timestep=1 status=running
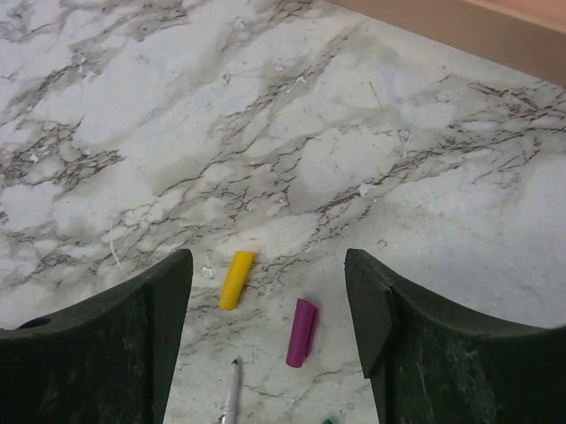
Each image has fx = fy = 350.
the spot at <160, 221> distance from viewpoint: 26.1 cm
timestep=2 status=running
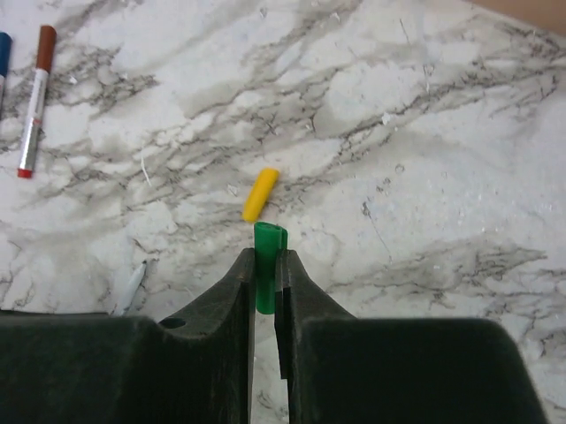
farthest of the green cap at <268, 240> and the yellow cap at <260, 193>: the yellow cap
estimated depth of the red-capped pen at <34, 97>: 31.0 cm
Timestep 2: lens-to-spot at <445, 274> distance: 22.1 cm
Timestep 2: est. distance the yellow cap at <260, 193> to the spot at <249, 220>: 2.0 cm
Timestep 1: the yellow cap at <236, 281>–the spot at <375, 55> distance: 18.0 cm
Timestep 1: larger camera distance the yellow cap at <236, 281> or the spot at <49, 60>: the spot at <49, 60>
